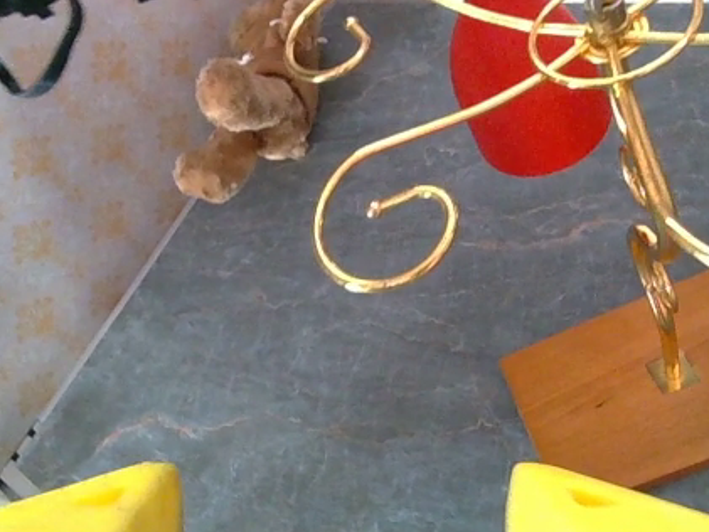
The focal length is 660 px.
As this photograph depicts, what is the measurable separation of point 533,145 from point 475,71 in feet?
0.18

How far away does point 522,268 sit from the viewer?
0.56 metres

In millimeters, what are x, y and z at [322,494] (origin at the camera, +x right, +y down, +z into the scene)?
(-26, 183, 533)

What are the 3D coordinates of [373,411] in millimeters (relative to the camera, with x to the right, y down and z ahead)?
(15, 121, 554)

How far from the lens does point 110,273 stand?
0.82 meters

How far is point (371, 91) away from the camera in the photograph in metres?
0.77

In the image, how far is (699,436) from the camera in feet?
1.39

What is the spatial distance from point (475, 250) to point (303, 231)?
0.19 meters

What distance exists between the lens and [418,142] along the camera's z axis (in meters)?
0.70

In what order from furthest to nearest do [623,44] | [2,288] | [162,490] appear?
[2,288], [623,44], [162,490]

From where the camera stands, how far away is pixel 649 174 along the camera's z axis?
0.859ft

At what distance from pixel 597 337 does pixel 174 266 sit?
1.548 ft

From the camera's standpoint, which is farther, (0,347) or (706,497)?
(0,347)

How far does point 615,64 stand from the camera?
0.23 metres

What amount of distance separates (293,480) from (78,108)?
0.48 metres

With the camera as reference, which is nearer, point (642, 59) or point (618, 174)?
point (618, 174)

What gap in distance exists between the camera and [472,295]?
57.2 cm

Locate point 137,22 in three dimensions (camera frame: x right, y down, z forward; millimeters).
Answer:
(-258, -289, 766)

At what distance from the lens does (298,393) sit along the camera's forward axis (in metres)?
0.59

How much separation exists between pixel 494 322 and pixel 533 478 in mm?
474

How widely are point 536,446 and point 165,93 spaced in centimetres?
61.6

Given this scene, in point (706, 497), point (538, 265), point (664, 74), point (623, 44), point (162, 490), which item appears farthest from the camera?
point (664, 74)

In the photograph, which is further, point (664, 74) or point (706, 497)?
point (664, 74)
